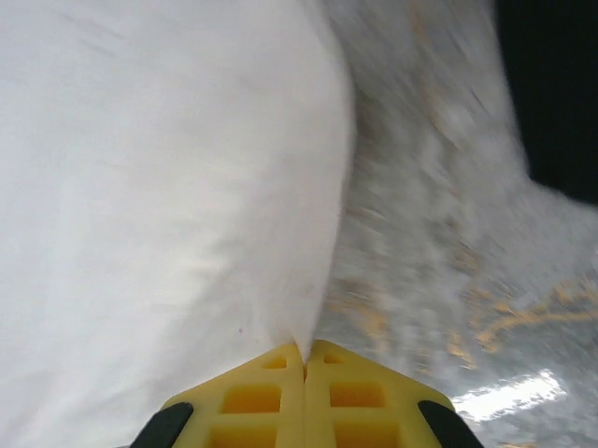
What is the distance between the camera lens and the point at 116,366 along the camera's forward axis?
224 millimetres

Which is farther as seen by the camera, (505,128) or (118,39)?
(118,39)

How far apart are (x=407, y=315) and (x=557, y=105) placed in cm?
10.1

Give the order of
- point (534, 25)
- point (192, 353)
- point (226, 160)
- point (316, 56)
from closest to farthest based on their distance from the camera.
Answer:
1. point (534, 25)
2. point (316, 56)
3. point (226, 160)
4. point (192, 353)

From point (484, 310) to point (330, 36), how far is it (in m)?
0.134

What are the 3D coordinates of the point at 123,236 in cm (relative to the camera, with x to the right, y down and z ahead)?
(-10.4, 0.7, 21.3)

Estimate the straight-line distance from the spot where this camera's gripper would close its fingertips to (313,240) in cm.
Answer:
8.6

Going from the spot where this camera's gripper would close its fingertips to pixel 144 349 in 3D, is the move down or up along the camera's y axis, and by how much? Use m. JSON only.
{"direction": "down", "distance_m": 0.040}

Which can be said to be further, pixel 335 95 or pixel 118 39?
pixel 118 39

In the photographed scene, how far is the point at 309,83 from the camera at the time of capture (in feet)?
0.538

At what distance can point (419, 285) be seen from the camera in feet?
0.526

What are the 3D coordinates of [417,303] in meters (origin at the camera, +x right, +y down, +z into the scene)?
(0.052, 0.035, 0.162)

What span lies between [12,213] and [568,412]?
12.53 inches

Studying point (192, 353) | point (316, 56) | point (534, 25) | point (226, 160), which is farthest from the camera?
point (192, 353)

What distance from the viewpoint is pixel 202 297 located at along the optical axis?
202 mm

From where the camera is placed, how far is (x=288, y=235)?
179 mm

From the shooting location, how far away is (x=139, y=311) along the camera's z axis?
0.708 ft

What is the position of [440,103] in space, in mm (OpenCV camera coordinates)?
(57, -49, 147)

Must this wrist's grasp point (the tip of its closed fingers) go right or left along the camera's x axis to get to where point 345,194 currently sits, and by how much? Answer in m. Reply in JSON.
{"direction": "right", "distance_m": 0.019}

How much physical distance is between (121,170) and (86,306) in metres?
0.090

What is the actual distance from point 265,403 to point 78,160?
20.2 cm

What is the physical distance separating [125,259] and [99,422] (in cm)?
10.9

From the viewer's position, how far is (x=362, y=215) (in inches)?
6.45

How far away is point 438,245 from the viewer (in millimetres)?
155

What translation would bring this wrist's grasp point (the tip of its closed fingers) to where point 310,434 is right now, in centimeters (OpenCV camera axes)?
(0.1, -0.3, -3.7)

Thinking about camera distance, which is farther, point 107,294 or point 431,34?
point 107,294

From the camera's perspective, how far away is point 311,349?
8.7 cm
